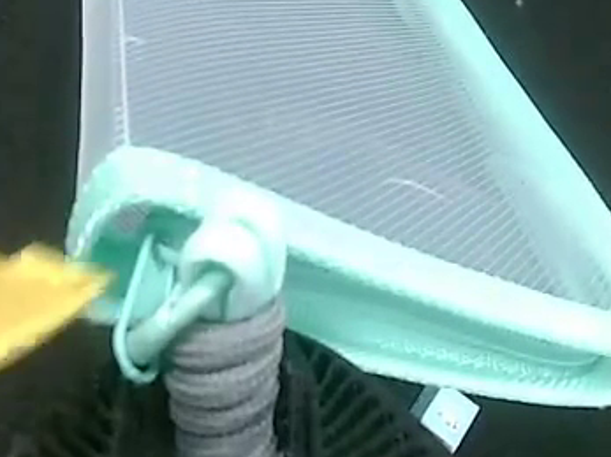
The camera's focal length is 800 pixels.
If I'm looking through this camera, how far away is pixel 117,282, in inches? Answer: 4.9 inches
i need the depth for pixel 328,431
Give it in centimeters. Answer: 10.9 centimeters
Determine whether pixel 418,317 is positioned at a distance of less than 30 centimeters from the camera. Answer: yes
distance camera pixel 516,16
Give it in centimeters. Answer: 32.8 centimeters
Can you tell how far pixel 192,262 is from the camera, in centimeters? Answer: 11.0 centimeters
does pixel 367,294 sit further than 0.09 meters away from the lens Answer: yes
